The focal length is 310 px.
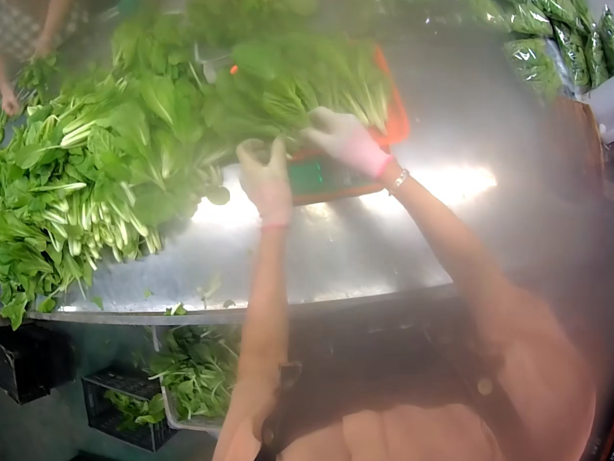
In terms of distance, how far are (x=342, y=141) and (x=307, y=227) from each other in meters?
0.216

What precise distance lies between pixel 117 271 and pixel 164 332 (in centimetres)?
57.6

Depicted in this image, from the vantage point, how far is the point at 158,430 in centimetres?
105.4

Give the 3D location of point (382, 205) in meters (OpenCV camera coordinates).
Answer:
(0.163, -0.054, 0.638)

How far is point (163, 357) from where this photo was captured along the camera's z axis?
102.7cm

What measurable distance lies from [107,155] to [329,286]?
519 millimetres

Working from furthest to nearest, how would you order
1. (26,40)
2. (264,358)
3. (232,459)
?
(26,40)
(264,358)
(232,459)

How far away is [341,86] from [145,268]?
54.2cm

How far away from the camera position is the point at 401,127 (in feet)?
1.648

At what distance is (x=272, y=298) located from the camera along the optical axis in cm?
41.8

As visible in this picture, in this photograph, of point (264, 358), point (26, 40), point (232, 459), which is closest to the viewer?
point (232, 459)

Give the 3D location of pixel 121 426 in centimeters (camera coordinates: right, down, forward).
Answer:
(-90.3, 100.8, 109.1)

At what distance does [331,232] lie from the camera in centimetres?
59.7

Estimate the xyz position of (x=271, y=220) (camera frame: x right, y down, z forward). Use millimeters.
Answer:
(-50, -14, 424)

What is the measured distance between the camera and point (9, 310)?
21.07 inches

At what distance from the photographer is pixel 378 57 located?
1.581 feet

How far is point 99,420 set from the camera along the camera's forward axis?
1.059 meters

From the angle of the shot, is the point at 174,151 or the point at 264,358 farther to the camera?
the point at 174,151

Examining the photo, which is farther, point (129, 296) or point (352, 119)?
point (129, 296)

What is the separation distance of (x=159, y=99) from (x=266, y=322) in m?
0.477

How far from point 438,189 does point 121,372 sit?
178.8cm

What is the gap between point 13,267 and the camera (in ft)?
1.647
